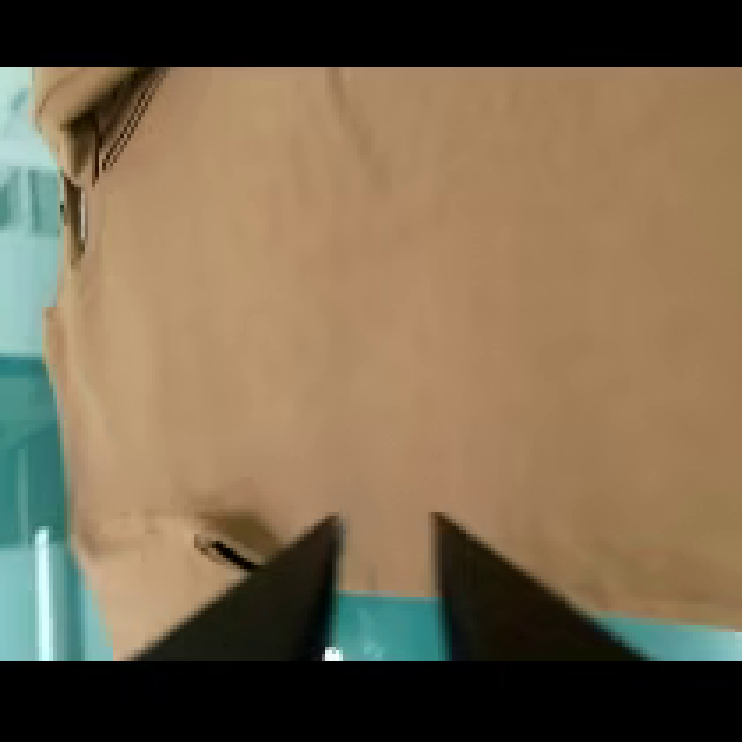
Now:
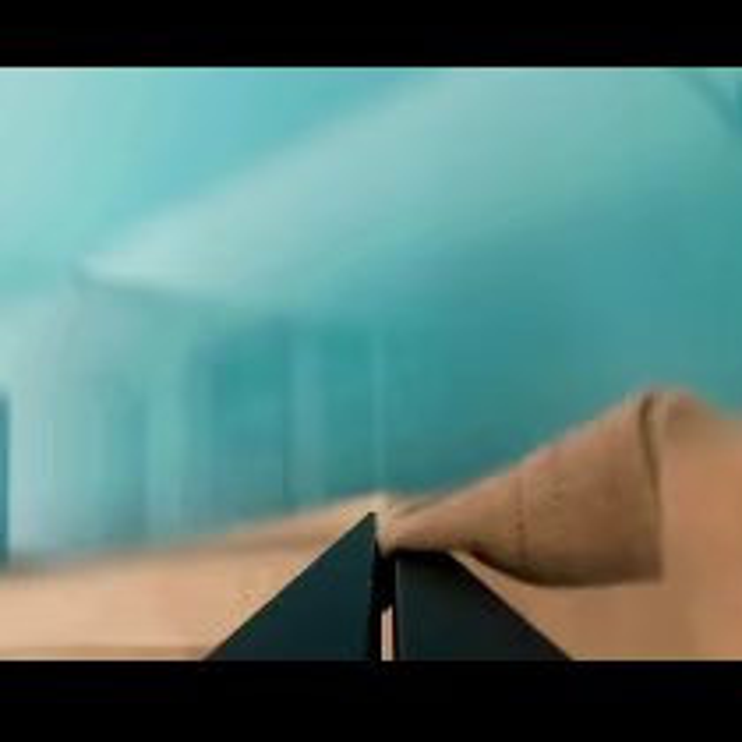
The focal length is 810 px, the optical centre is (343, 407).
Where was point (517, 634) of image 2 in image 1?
on the gripper
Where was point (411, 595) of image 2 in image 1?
on the gripper
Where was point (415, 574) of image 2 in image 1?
on the gripper
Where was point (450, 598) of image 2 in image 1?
on the gripper
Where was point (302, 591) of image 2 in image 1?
on the gripper
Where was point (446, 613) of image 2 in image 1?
on the gripper
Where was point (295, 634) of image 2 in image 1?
on the gripper
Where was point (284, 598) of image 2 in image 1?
on the gripper
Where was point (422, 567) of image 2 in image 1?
on the gripper
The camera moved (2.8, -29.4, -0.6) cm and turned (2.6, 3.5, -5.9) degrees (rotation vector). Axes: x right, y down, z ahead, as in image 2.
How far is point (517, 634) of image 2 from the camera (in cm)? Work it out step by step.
Match in image 1: it moves with the camera, so can't triangulate
Depth ≈ 11.2 cm
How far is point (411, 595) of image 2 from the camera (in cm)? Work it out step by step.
Match in image 1: it moves with the camera, so can't triangulate
Depth ≈ 12.6 cm
